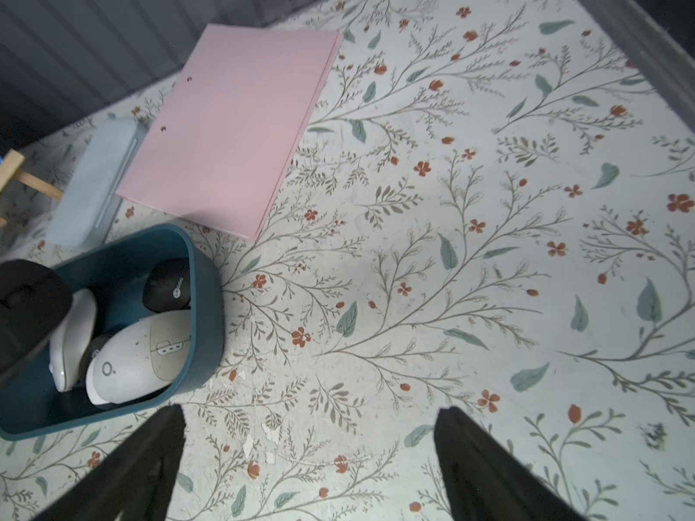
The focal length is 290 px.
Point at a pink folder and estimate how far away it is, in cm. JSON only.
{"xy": [223, 131], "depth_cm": 40.9}
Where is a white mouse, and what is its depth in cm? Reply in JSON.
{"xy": [138, 360], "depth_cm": 26.0}
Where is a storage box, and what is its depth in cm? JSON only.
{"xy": [205, 315], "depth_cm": 27.5}
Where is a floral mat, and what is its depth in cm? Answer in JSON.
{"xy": [494, 271], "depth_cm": 25.9}
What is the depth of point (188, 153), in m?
0.411
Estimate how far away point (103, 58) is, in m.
0.488
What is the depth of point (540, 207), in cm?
26.4
